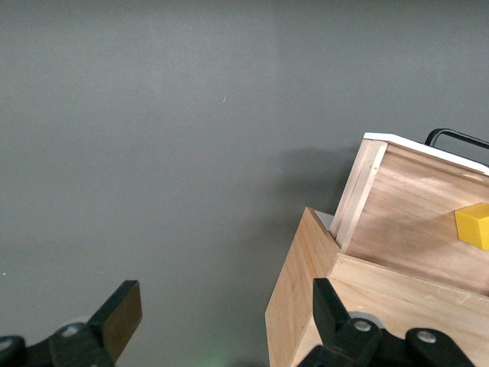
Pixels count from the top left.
The block at pixel 471,218, relative to the gripper: left side or right side?
=> right
Robot, how far forward along the tool axis is the block at pixel 471,218 from your fingertips? Give it in cm. No need to be exact.
=> 26 cm
